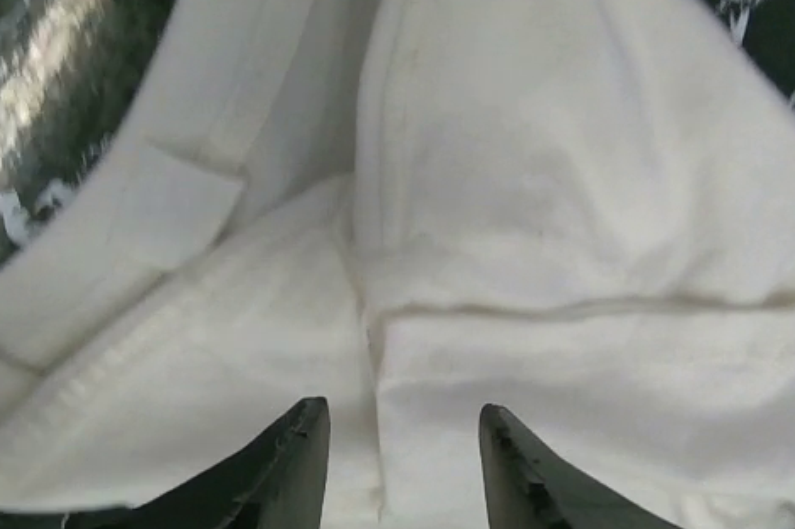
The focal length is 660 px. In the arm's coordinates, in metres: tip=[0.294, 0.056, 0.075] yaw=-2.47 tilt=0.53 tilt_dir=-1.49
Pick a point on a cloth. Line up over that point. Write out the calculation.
Cloth: pixel (589, 233)
Spot straight below the gripper: (346, 317)
Offset right in the picture ~ 0.073 m
Offset up in the picture ~ 0.023 m
Picture right, in the arm's axes = (cos(yaw), sin(yaw)) = (cos(-2.47), sin(-2.47)) = (-0.783, -0.622)
Picture up, in the arm's axes = (-sin(yaw), cos(yaw)) = (0.622, -0.783)
Move = offset right * picture right + offset up * picture up = 0.073 * (-0.783, -0.622) + 0.023 * (0.622, -0.783) = (-0.043, -0.063) m
Target = tip + move = (0.294, 0.056) + (-0.043, -0.063) = (0.251, -0.007) m
Length of the move = sqrt((-0.043)**2 + (-0.063)**2) = 0.076 m
Lined up to begin with (within 0.02 m)? 0.076 >= 0.02, so no
